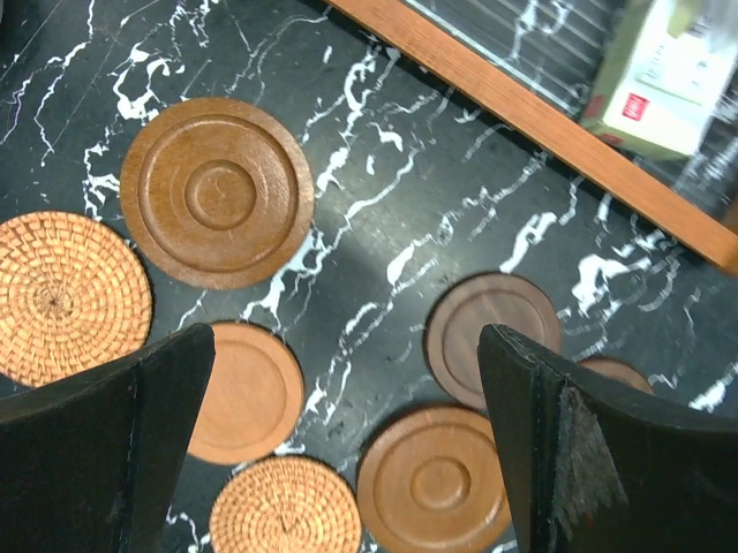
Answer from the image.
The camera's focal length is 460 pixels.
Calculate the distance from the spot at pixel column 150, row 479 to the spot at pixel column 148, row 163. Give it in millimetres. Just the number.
203
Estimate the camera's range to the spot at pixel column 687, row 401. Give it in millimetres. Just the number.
315
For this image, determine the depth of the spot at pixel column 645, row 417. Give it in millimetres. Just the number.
68
